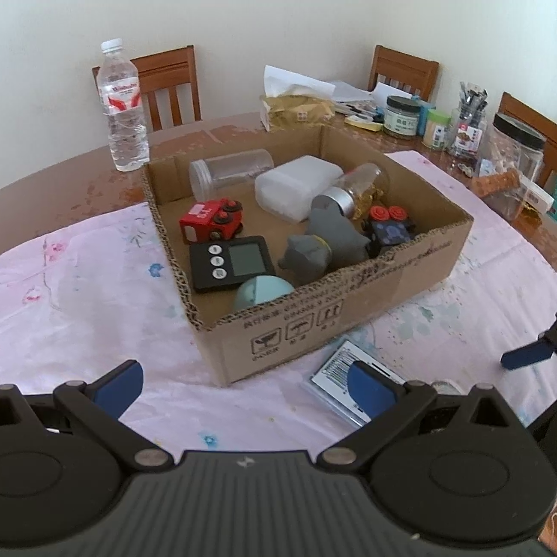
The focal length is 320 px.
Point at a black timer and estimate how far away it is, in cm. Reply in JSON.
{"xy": [221, 265], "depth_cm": 26.8}
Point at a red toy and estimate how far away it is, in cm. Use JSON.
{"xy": [217, 219], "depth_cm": 28.8}
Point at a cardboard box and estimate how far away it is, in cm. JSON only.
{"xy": [243, 343], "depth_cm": 18.6}
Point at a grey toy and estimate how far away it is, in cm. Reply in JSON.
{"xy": [330, 244], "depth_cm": 24.7}
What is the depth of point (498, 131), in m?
0.303
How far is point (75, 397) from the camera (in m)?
0.081
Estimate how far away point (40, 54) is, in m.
0.735
